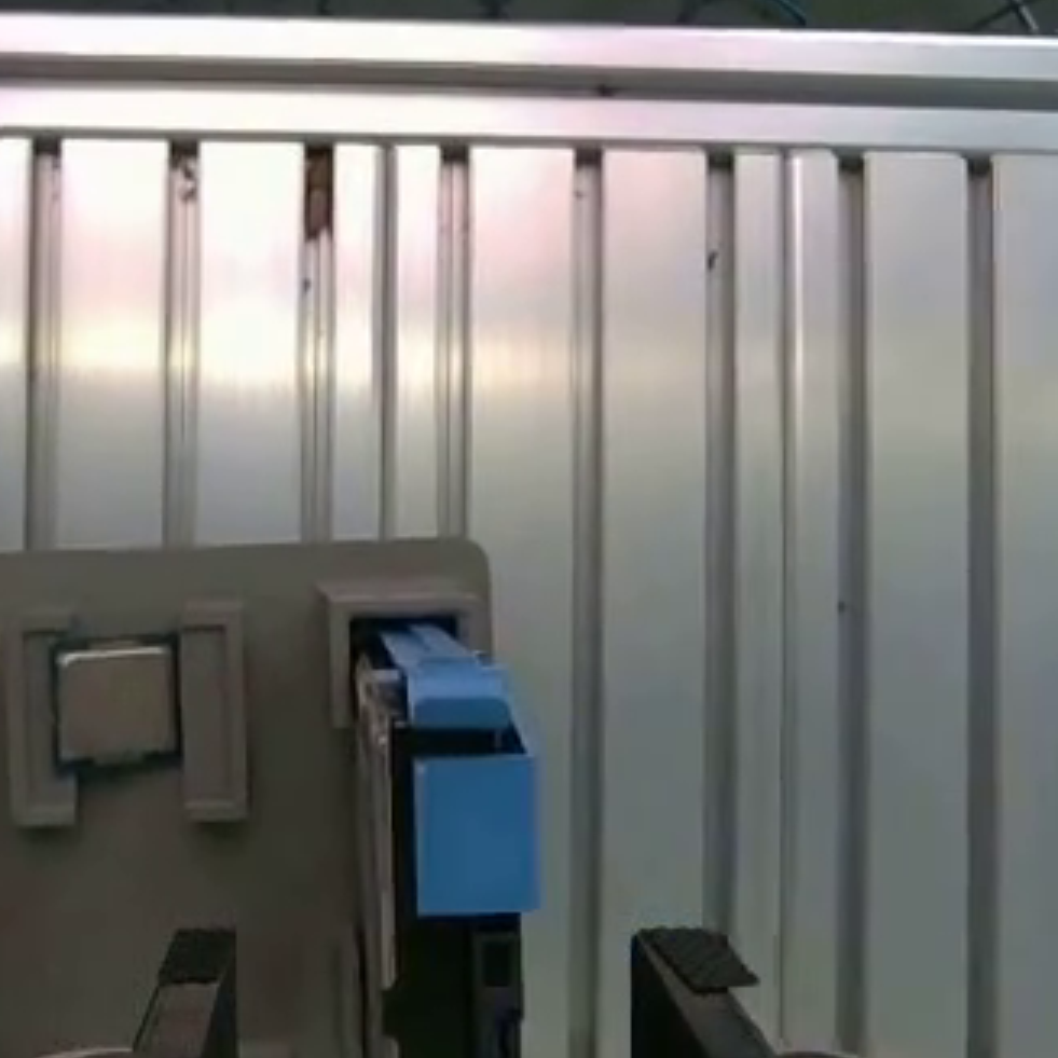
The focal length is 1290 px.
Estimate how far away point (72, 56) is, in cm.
37.5
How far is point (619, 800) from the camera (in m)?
0.377
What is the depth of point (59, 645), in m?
0.353
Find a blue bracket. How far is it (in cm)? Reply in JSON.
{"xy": [470, 791], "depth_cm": 21.4}
